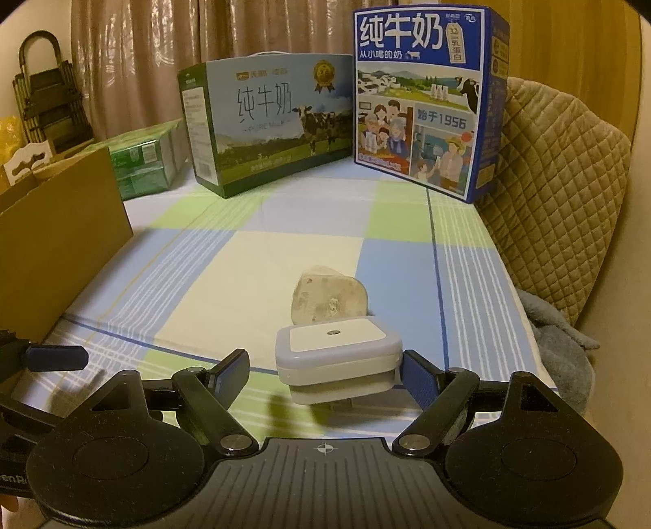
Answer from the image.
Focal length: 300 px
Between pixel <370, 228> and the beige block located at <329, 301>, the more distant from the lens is pixel <370, 228>.
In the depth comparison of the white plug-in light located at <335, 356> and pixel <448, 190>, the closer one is the white plug-in light located at <335, 356>.
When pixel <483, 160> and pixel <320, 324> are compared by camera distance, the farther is pixel <483, 160>.
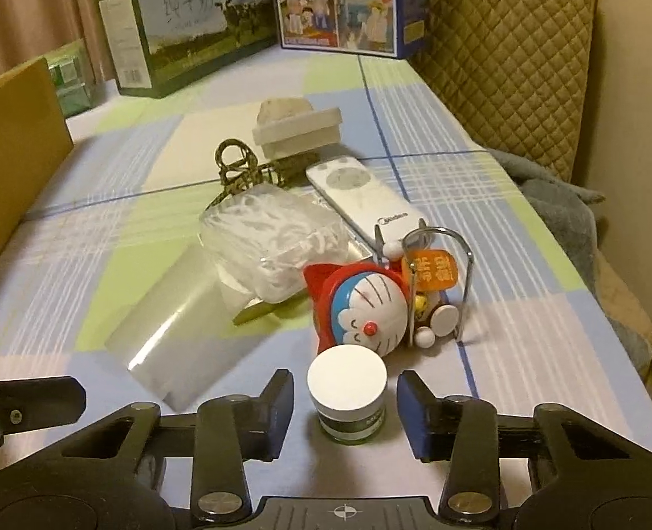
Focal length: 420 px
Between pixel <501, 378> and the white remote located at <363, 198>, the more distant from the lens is the white remote located at <363, 198>.
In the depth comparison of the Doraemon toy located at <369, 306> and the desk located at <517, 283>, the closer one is the Doraemon toy.
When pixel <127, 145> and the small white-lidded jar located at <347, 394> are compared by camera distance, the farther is pixel <127, 145>.
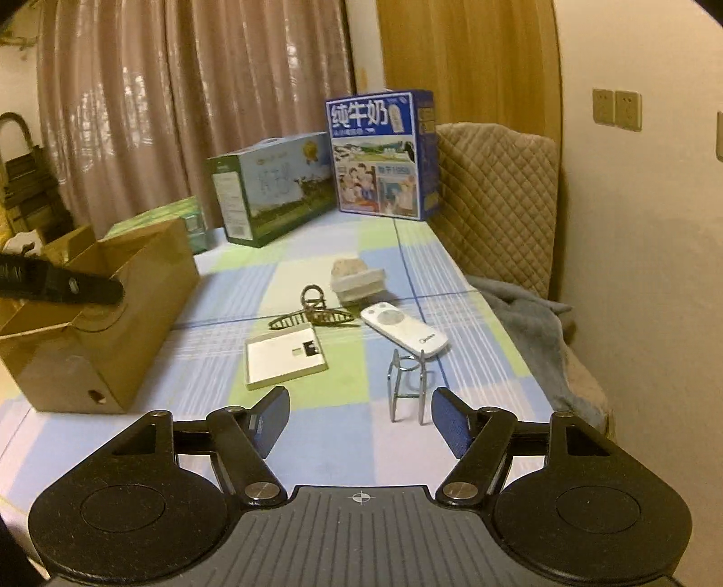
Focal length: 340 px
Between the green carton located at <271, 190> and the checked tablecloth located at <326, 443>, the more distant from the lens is the green carton.
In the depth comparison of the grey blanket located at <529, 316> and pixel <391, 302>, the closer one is pixel <391, 302>.
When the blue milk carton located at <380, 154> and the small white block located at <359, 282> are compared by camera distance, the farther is the blue milk carton.
